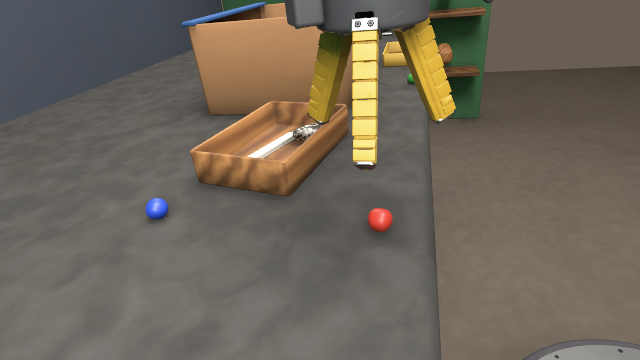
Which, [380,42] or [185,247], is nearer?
[185,247]

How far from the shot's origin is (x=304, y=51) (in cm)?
68.5

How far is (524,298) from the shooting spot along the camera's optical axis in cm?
123.5

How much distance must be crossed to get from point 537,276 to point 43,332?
1.415 m

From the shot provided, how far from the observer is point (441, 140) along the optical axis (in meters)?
2.369

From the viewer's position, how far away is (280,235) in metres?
0.408

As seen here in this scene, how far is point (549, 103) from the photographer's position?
274.6cm

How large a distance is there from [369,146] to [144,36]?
195.2 centimetres

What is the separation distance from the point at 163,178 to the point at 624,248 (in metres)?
1.604

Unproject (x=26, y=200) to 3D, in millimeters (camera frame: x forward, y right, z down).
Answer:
(539, -418, 29)

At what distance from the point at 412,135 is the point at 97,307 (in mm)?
477

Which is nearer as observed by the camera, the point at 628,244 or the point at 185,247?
the point at 185,247

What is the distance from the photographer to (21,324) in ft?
1.086

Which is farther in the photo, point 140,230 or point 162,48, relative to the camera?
point 162,48

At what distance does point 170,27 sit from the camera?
81.05 inches

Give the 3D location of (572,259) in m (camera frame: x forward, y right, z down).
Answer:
(1.367, 0.911, 0.287)

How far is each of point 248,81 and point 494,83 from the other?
311.2cm

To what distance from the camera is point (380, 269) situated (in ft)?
1.140

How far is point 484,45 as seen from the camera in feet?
7.851

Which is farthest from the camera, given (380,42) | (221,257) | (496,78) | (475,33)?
(496,78)

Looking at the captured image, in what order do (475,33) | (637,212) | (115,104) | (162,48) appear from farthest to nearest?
1. (475,33)
2. (162,48)
3. (637,212)
4. (115,104)

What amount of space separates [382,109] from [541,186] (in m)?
1.432

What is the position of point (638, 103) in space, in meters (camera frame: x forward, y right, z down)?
(2.584, 2.173, -0.522)
